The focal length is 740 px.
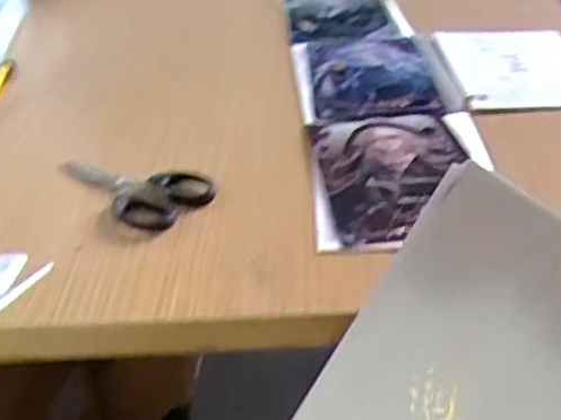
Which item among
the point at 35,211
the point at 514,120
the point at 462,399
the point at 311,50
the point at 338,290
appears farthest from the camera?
the point at 311,50

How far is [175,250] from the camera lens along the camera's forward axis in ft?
1.50

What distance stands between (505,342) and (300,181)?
26.9 cm

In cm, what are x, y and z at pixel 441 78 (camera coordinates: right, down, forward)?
(14.3, -11.7, 64.9)

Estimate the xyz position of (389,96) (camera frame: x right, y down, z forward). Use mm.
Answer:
(94, -98, 629)

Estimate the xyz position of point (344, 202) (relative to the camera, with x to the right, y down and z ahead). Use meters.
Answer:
(0.043, -0.005, 0.491)

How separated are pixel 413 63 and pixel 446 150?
0.577ft

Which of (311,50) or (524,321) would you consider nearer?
(524,321)

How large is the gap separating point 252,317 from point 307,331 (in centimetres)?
3.1

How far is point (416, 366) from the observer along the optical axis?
10.89 inches

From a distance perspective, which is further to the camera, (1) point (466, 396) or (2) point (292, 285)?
(2) point (292, 285)

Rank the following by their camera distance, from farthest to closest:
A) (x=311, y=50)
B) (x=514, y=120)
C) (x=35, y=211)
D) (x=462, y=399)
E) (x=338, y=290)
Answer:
(x=311, y=50) > (x=514, y=120) > (x=35, y=211) > (x=338, y=290) > (x=462, y=399)

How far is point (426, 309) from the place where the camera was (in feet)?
0.92

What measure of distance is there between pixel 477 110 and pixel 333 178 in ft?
0.54

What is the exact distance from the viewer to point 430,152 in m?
0.54

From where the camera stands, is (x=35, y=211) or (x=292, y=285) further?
(x=35, y=211)

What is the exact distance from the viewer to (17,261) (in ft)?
1.51

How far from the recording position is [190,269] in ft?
1.45

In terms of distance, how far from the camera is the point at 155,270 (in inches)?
17.43

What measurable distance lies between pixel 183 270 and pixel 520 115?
313mm

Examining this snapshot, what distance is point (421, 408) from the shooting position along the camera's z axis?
0.898 feet

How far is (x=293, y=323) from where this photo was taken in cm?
40.4

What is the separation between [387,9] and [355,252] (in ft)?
1.48
